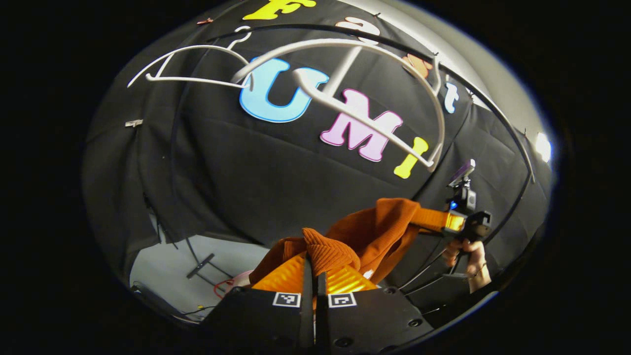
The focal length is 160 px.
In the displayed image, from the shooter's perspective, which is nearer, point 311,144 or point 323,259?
point 323,259

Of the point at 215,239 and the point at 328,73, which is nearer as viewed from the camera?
the point at 328,73

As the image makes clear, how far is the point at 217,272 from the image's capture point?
2.410ft

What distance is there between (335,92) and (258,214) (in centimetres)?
79.6

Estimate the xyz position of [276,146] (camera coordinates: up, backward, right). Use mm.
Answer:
(159, -626, -162)

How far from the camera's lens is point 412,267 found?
680 millimetres

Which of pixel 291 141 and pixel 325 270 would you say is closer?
pixel 325 270

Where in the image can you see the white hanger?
(345, 84)

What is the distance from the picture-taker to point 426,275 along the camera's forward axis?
2.005ft

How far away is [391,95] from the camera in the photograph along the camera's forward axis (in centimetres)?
59.4

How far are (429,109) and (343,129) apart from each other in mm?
583

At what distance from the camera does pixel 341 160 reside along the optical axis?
73.0 centimetres

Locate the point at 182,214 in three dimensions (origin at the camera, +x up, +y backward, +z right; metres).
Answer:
(-0.255, -0.729, -0.858)

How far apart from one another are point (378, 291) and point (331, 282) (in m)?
0.03

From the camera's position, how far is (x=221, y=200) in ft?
2.41

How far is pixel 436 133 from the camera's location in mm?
744

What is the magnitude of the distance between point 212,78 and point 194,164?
1.488ft

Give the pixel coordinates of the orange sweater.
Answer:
(374, 236)

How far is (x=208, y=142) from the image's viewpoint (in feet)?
1.79
